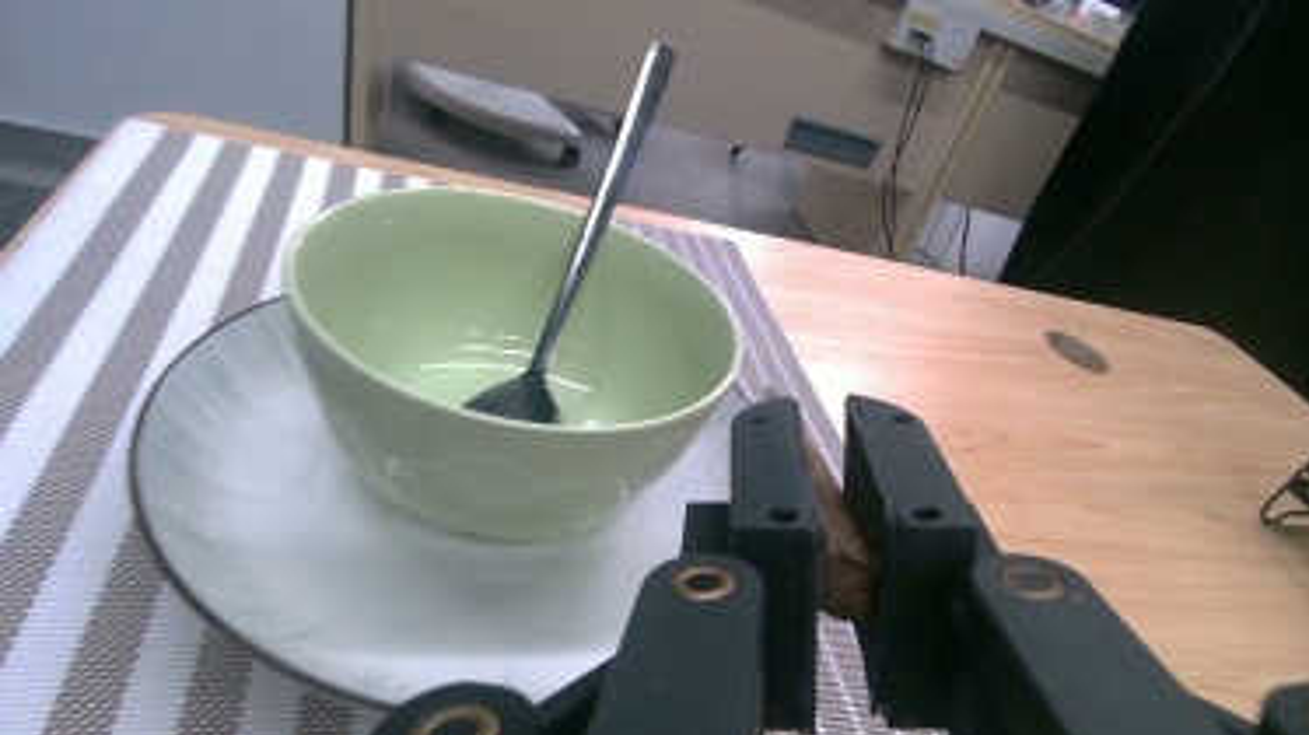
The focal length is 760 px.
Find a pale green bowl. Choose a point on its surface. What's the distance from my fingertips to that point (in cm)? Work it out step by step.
Where the fingertips would meet: pixel (808, 469), depth ≈ 11.4 cm
Pale green bowl: pixel (425, 267), depth ≈ 23.6 cm
Forward = object depth - fingertip depth = 23.6 - 11.4 = 12.2 cm
Right of the fingertips ≈ -10.9 cm
Down from the fingertips ≈ -5.5 cm
Distance = sqrt(forward^2 + right^2 + down^2) = sqrt(12.2^2 + (-10.9)^2 + (-5.5)^2) = 17.3 cm
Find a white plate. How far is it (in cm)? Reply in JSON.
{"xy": [393, 607], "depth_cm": 19.5}
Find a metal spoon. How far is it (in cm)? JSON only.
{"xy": [516, 400], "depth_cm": 22.4}
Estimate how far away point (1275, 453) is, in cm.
50.6
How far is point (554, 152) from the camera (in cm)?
196.2
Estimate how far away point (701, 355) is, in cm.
24.0
